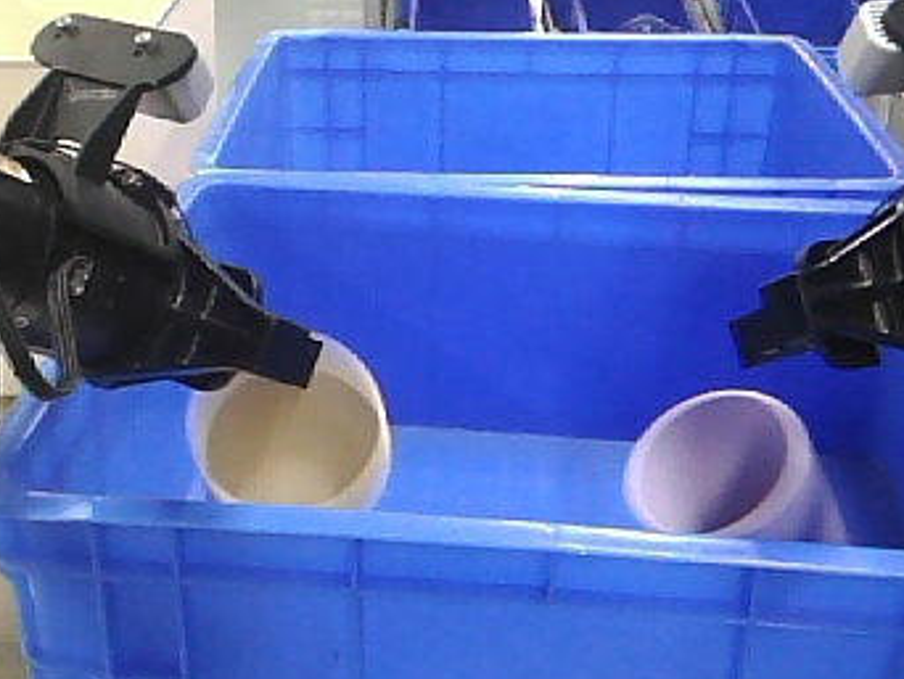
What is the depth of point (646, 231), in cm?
71.7
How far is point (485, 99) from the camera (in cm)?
104.4
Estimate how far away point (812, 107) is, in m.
0.93
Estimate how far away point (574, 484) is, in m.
0.74
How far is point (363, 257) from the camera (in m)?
0.75
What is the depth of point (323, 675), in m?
0.49
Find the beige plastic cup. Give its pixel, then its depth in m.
(292, 445), 0.601 m
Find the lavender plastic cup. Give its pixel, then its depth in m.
(701, 455), 0.606 m
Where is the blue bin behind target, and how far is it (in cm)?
(305, 101), 105.3 cm
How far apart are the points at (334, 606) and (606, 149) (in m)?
0.65
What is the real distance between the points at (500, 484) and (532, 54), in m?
0.42
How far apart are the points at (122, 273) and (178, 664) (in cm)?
15.9
